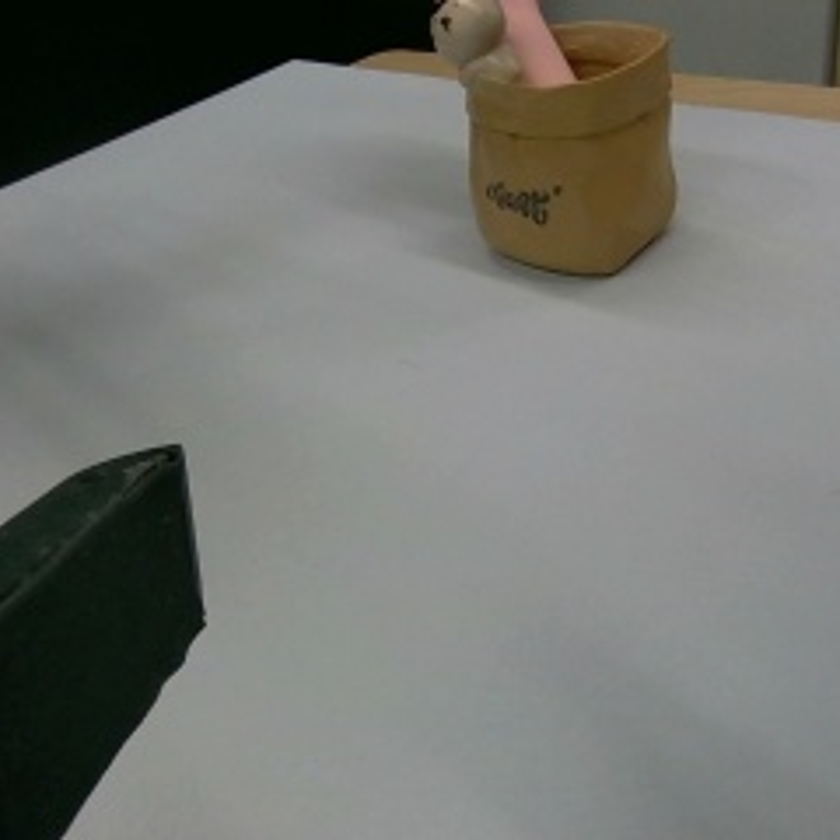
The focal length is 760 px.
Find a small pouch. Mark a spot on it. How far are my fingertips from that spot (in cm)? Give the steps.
Where the fingertips would meet: at (559, 463), depth ≈ 11.2 cm
Small pouch: at (568, 145), depth ≈ 26.9 cm
Ahead = object depth - fingertip depth = 26.9 - 11.2 = 15.7 cm
Right of the fingertips ≈ 1.6 cm
Down from the fingertips ≈ -10.4 cm
Distance = √(ahead² + right² + down²) = √(15.7² + 1.6² + (-10.4)²) = 18.9 cm
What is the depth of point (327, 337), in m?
0.31
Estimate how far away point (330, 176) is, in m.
0.44
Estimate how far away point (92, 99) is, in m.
0.85
